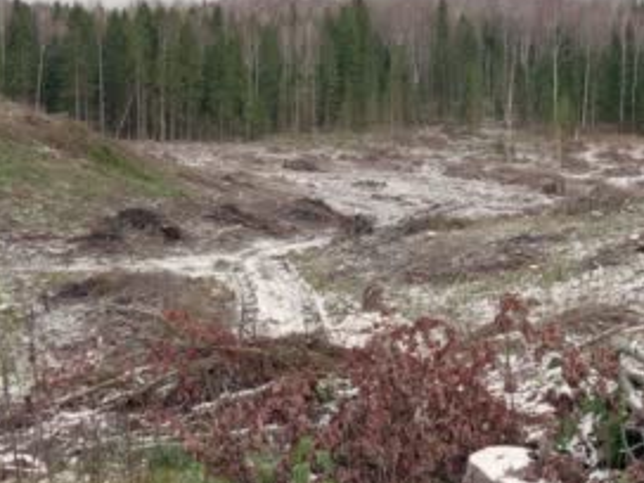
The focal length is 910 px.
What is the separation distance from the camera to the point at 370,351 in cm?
663

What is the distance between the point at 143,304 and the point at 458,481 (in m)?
10.9

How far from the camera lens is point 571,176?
158 ft

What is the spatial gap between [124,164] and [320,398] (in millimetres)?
28772

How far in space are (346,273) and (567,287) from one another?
19.9 feet

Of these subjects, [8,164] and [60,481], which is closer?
[60,481]

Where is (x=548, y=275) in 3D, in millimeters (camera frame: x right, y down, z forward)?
(4263, 644, 17006)

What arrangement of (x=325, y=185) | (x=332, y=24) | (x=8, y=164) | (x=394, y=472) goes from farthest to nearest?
1. (x=332, y=24)
2. (x=325, y=185)
3. (x=8, y=164)
4. (x=394, y=472)

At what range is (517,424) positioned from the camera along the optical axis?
626 centimetres

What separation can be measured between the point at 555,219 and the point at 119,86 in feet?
159

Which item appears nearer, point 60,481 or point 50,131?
point 60,481

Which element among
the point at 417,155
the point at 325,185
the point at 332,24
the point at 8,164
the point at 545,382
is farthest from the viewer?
the point at 332,24

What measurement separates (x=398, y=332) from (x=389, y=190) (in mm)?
37081

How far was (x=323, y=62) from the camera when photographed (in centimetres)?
7381

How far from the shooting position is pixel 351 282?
63.6ft

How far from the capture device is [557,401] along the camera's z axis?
605 centimetres

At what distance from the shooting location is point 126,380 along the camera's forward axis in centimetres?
879

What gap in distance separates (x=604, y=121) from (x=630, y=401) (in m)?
74.8

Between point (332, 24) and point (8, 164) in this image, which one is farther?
point (332, 24)

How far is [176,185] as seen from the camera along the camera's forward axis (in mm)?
33981

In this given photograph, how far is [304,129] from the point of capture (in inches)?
2876

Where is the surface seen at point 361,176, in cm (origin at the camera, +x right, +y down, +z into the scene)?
(215, -356, 4949)

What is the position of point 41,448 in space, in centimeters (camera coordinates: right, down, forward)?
(-223, 165, 736)
